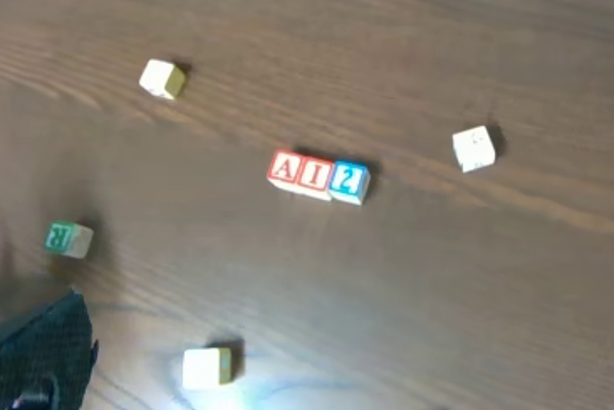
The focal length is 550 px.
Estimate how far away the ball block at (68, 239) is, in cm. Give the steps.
Real size ≈ 4.1 cm
Edges: (47, 234), (89, 244)
Size in pixels = √((89 - 47)² + (244 - 234)²) = 43 px
Distance = focal length · real size / size in pixels = 550 · 4.1 / 43 = 52.4 cm
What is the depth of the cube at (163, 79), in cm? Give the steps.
Real size ≈ 4.4 cm
Edges: (144, 70), (182, 88)
Size in pixels = √((182 - 144)² + (88 - 70)²) = 42 px
Distance = focal length · real size / size in pixels = 550 · 4.4 / 42 = 57.6 cm
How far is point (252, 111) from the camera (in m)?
0.58
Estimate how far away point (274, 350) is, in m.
0.49
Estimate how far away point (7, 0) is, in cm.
71.9
